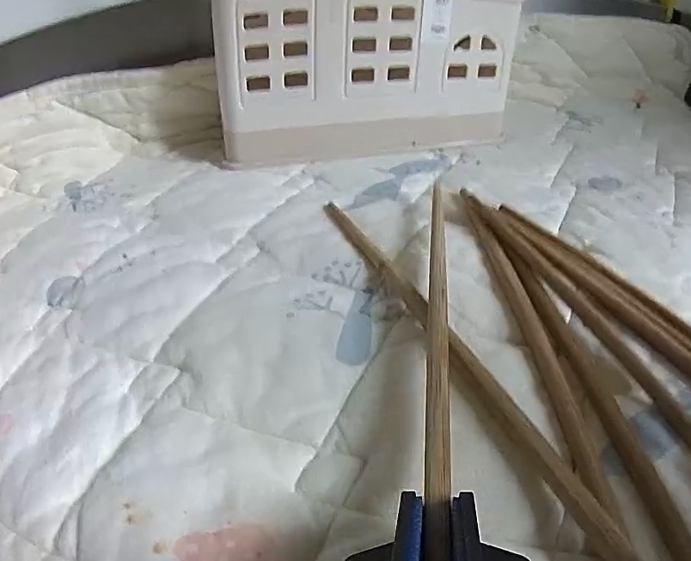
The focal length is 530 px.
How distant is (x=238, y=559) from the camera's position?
0.404 ft

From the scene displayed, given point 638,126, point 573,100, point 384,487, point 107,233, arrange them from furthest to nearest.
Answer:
point 573,100, point 638,126, point 107,233, point 384,487

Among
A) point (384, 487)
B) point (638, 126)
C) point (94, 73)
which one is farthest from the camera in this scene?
point (638, 126)

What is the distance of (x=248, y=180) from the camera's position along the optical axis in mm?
305

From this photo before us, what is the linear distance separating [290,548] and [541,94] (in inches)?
16.98

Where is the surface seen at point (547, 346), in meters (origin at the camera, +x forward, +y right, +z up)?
(0.177, 0.071, -0.022)

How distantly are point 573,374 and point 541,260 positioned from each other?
2.36 inches

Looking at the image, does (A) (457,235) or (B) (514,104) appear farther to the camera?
(B) (514,104)

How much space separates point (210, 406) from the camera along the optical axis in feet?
0.548

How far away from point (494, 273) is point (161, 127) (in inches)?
10.28

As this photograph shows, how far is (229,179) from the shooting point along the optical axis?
1.014 ft

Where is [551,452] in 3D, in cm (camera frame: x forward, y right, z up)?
(13.9, 5.9, -4.9)

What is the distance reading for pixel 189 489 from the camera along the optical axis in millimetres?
141

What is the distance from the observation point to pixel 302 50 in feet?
0.947

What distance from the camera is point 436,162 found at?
319mm

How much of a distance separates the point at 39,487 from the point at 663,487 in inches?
7.74

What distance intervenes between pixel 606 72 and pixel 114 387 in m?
0.488

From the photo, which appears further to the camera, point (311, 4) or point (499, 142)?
point (499, 142)

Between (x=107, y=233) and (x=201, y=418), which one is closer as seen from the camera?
(x=201, y=418)

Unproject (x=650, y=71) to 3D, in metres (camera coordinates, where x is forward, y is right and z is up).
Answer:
(0.458, 0.300, 0.234)

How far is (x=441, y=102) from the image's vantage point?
32.5 centimetres

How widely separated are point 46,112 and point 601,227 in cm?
36.3

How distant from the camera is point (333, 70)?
0.980 ft
